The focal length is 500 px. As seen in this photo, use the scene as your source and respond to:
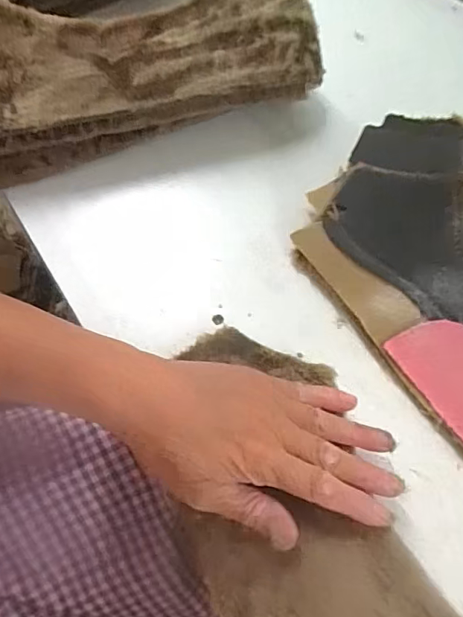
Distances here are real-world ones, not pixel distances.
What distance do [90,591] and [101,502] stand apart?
0.06 meters

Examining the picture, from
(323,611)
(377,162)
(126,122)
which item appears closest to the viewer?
(323,611)

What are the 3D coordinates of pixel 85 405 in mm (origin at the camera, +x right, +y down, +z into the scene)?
(-85, 56, 288)

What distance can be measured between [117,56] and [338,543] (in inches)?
16.36

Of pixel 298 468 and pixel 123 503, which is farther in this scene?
pixel 123 503

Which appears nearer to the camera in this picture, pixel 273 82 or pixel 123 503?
pixel 123 503

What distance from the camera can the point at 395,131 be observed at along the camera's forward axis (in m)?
0.39

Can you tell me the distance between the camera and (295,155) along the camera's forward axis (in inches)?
18.33

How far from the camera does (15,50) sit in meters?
0.41

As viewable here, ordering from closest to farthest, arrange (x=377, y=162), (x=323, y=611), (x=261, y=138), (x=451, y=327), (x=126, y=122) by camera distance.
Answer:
(x=323, y=611) < (x=451, y=327) < (x=377, y=162) < (x=126, y=122) < (x=261, y=138)

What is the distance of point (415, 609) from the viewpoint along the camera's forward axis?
269mm

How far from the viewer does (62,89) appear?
410 mm

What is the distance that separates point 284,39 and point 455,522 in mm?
413

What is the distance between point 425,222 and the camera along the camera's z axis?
1.184 feet

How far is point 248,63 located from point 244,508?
1.210ft

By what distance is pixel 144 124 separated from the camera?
430 millimetres

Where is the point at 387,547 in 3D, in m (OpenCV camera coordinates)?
(0.088, 0.135, 0.287)

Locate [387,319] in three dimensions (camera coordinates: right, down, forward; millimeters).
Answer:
(112, 8, 364)

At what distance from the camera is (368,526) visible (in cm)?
29.2

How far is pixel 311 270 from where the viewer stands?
39.7 centimetres

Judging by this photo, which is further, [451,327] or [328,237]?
[328,237]

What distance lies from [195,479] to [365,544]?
104 millimetres

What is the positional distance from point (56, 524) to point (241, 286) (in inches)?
8.77
